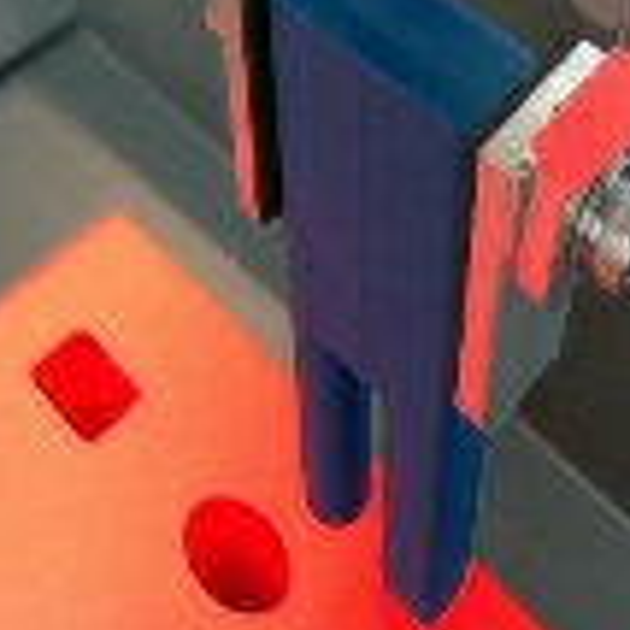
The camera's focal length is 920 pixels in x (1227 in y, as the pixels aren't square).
Q1. For the spot at pixel <491, 132> and the spot at pixel <262, 450>, whose distance to the camera is larger?
A1. spot at pixel <262, 450>

Q2. distance camera the spot at pixel <385, 120>
(in inches)
A2. 5.1

Q3. Tell me if the spot at pixel <132, 20> is farther away than the spot at pixel <114, 373>. Answer yes or no.
A3. Yes

Q4. How long would a straight line from the spot at pixel <114, 373> to the spot at pixel <385, 120> be, in inches?
A4. 8.3

Q5. Estimate depth: the spot at pixel <167, 91>. (in inches)
A5. 18.4

